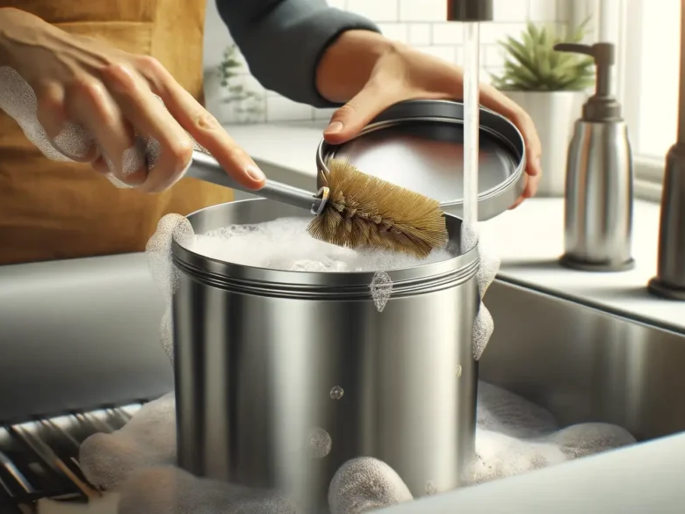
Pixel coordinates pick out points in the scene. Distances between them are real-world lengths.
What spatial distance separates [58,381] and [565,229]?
0.51m

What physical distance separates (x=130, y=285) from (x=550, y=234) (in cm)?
48

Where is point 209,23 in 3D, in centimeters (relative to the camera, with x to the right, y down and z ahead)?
(-26, -45, 180)

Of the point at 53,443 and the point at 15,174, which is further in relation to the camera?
the point at 15,174

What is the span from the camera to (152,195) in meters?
0.97

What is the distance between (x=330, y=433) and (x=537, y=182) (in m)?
0.36

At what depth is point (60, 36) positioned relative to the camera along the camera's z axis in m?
0.67

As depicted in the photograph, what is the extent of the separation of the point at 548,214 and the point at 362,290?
2.49ft

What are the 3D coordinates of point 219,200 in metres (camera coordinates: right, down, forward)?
(-0.14, -0.06, 1.06)

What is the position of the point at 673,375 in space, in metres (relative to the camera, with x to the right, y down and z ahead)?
(0.25, 0.09, 0.72)

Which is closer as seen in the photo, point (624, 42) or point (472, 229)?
point (472, 229)

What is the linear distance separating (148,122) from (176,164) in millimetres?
36

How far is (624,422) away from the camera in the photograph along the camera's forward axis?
30.4 inches

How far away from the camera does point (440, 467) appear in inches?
21.4

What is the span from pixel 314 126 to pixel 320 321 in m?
1.42

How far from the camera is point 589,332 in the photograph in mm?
791

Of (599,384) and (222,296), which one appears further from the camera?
(599,384)

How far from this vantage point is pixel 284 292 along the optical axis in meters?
0.50

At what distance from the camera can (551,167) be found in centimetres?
133

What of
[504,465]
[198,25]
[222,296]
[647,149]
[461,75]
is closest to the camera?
[222,296]

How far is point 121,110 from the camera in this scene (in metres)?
0.62

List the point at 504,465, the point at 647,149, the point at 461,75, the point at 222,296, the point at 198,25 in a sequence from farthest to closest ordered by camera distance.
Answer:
1. the point at 647,149
2. the point at 198,25
3. the point at 461,75
4. the point at 504,465
5. the point at 222,296

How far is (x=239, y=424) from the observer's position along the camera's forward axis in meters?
0.53
